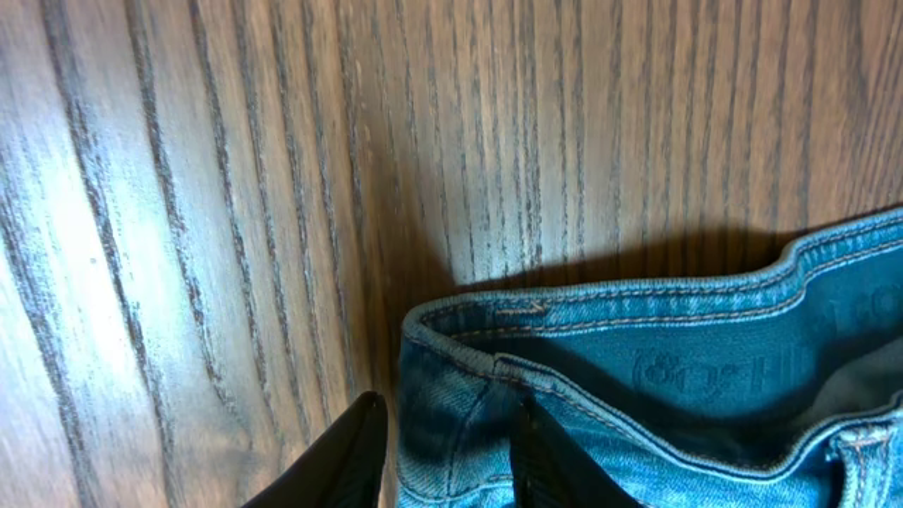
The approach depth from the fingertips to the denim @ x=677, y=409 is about 1.2 centimetres.
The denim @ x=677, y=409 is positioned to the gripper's right.
